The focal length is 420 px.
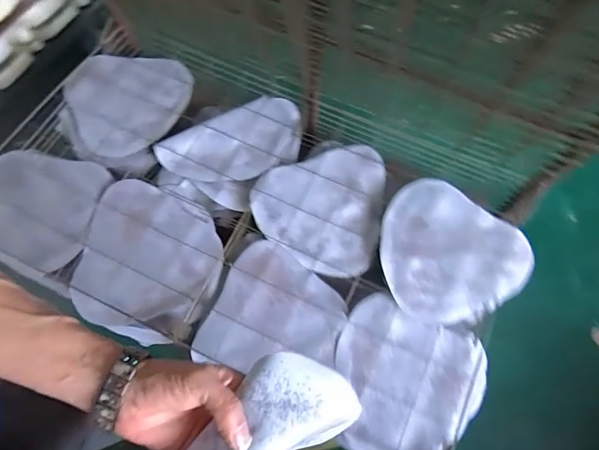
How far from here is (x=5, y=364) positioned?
12.90 inches

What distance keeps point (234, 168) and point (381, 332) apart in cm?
54.1

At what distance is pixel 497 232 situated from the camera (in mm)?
987

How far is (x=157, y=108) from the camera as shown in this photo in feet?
3.653

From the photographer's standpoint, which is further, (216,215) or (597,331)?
(597,331)

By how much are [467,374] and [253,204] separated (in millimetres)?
598

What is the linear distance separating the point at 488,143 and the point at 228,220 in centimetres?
64.7

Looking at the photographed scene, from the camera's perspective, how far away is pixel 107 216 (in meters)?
0.982

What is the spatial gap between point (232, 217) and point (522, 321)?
3.629ft

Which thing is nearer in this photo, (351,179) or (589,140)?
(589,140)

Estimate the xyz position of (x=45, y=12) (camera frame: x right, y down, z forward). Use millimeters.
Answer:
(-874, -730, 1438)

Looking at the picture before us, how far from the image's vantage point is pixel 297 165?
1.078 m

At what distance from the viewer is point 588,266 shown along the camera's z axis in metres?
1.427

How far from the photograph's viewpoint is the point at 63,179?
3.439 ft

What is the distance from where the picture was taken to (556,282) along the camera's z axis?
57.55 inches

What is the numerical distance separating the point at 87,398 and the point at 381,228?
0.772m

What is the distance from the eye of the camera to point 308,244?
39.41 inches

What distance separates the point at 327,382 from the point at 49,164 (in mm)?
969

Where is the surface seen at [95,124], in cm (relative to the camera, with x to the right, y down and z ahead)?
(-53.7, -26.4, 110.0)

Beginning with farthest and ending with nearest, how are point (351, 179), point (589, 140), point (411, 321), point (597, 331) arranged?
point (597, 331)
point (351, 179)
point (411, 321)
point (589, 140)

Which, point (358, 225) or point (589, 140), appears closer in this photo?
point (589, 140)

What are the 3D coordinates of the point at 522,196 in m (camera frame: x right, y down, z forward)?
(0.567, -0.071, 1.064)

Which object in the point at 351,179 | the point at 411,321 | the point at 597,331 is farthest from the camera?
the point at 597,331
